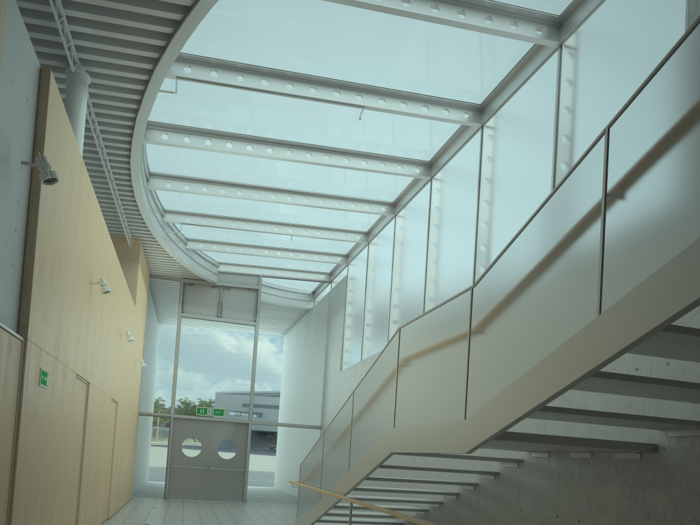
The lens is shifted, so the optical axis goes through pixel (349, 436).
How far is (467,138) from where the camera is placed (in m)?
8.22

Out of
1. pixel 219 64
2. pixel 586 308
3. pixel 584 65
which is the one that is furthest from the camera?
pixel 219 64

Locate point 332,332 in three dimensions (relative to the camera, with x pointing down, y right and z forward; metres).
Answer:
(-2.74, -0.46, 15.36)

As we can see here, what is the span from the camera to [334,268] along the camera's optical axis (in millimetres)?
15535

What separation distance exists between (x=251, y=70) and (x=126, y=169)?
2.79m

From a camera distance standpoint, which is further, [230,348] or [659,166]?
[230,348]

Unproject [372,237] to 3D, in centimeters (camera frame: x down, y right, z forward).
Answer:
(-427, 48, 1246)

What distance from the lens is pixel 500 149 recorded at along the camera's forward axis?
7349 mm

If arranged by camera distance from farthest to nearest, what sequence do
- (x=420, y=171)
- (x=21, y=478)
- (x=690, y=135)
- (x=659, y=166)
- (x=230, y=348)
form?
(x=230, y=348) → (x=420, y=171) → (x=21, y=478) → (x=659, y=166) → (x=690, y=135)

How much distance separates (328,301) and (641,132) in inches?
536

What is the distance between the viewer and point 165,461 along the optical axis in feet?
48.5

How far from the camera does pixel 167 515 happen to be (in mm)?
11307

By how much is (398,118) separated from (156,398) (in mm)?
9354

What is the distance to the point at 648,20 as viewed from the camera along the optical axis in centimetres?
499

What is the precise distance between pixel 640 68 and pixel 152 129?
6405 mm

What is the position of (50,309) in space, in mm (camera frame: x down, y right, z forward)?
(-1075, -2538, 4917)

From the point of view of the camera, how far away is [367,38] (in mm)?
6447

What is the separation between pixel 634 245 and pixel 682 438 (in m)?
2.10

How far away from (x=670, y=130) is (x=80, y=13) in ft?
17.9

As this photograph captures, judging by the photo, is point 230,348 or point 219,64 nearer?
point 219,64

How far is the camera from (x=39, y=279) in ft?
14.8

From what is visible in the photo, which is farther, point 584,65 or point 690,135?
point 584,65

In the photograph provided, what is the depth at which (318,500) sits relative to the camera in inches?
343
